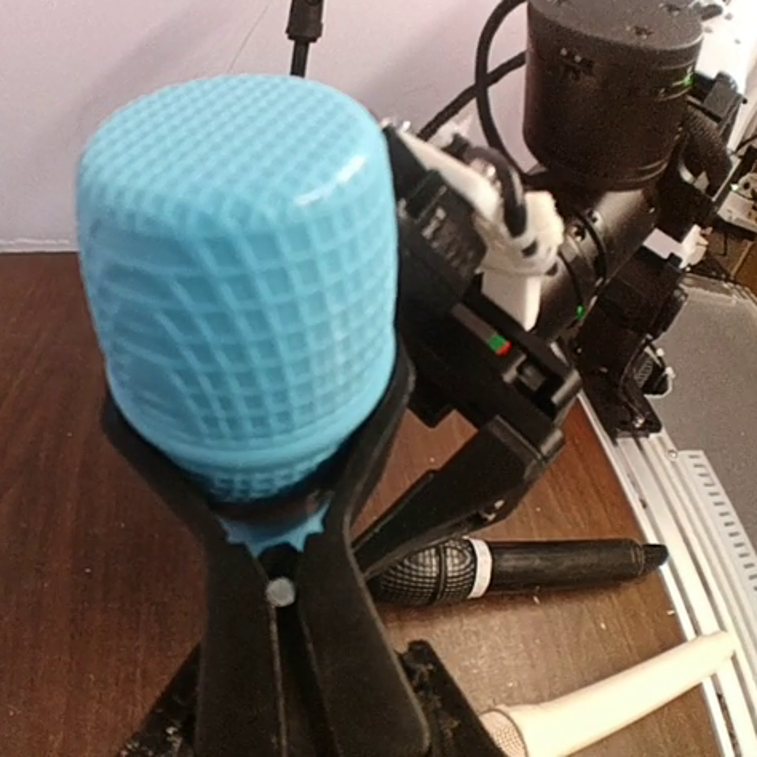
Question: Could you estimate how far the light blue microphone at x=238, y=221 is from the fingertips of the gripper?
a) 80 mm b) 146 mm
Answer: a

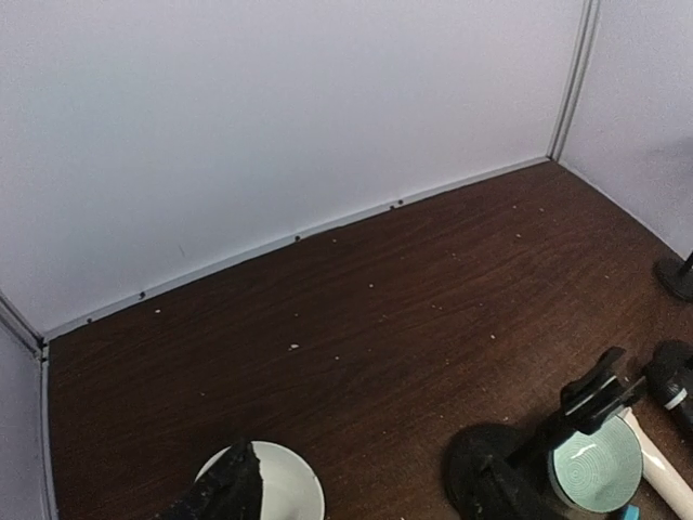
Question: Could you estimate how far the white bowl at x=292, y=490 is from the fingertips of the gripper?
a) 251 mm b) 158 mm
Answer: a

